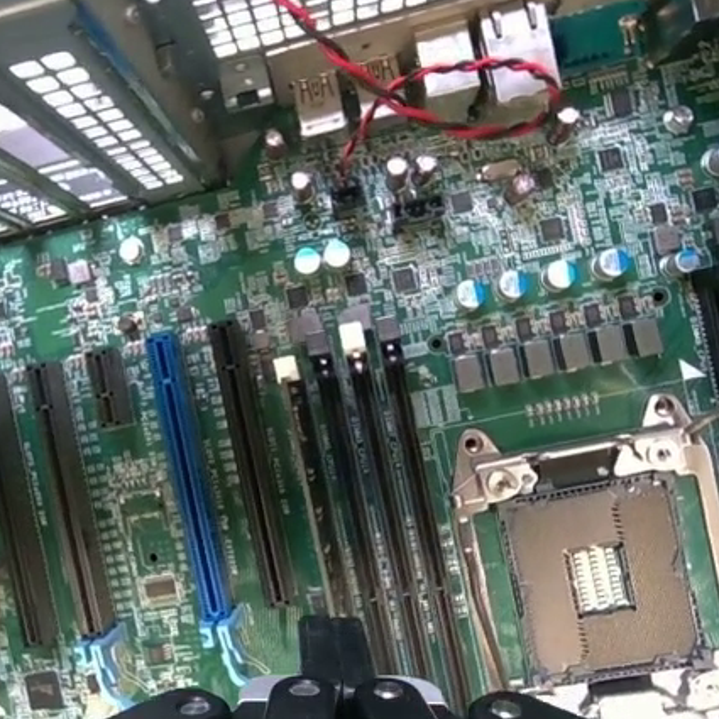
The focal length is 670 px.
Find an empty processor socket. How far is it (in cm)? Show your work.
Pixel: (603, 565)
Opposite edges: (583, 492), (619, 674)
Size in pixels = √((619 − 583)² + (674 − 492)²) = 186 px
True size ≈ 5.6 cm
Depth = focal length × true size / size in pixels = 670 × 5.6 / 186 = 20.2 cm
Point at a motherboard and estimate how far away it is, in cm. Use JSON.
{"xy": [129, 530], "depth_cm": 21.9}
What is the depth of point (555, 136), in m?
0.196
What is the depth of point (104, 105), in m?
0.143
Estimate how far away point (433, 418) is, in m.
0.206
